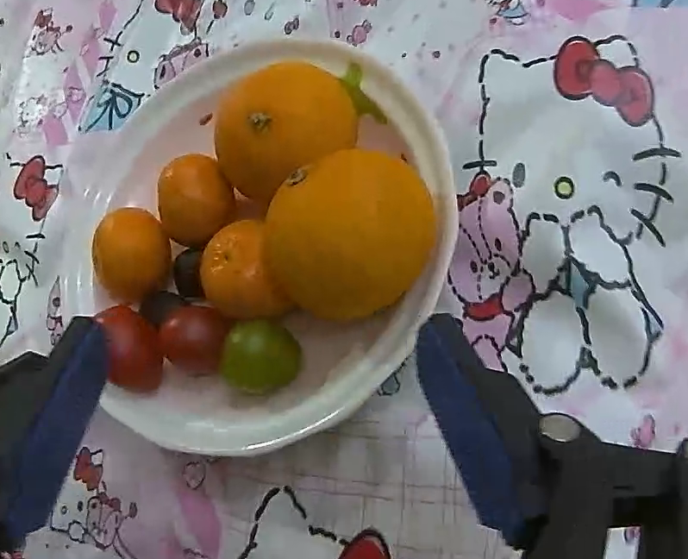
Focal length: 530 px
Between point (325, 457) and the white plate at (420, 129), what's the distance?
13.3 cm

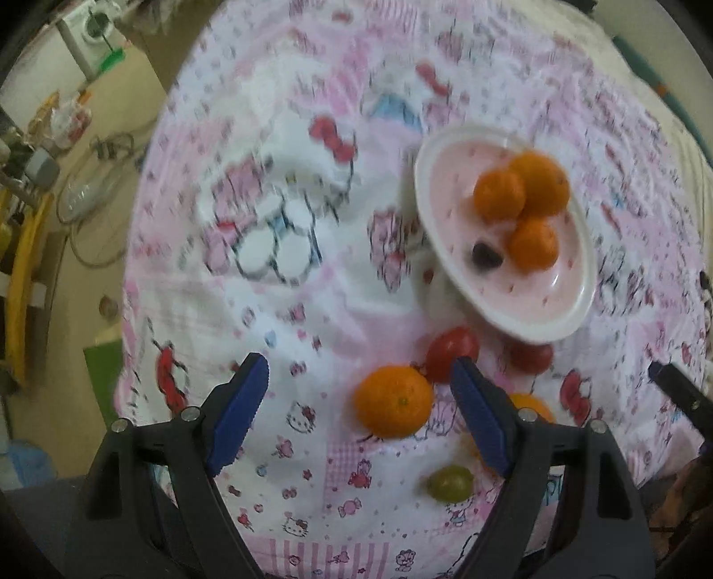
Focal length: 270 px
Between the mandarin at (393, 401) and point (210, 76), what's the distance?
33.2 cm

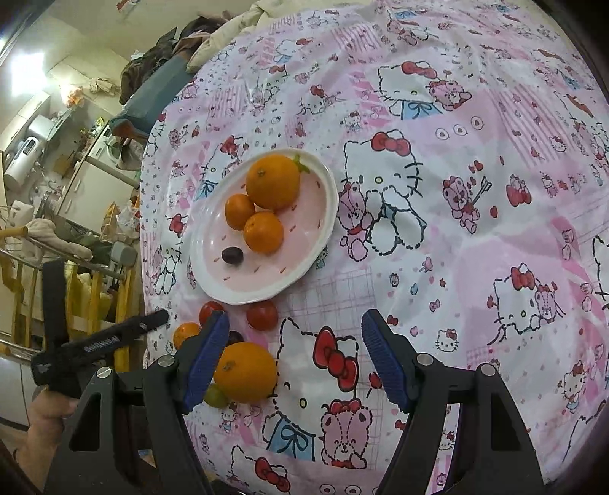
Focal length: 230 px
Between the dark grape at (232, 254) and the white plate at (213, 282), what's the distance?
3.9 cm

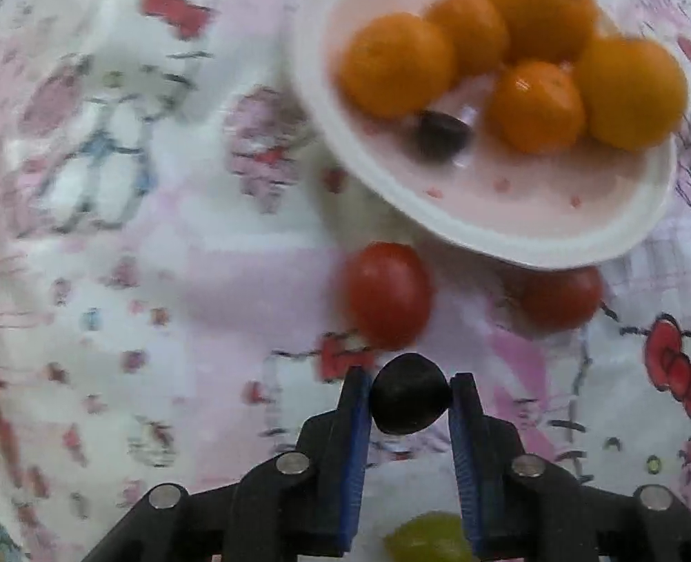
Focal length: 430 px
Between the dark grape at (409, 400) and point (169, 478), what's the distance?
9.5 cm

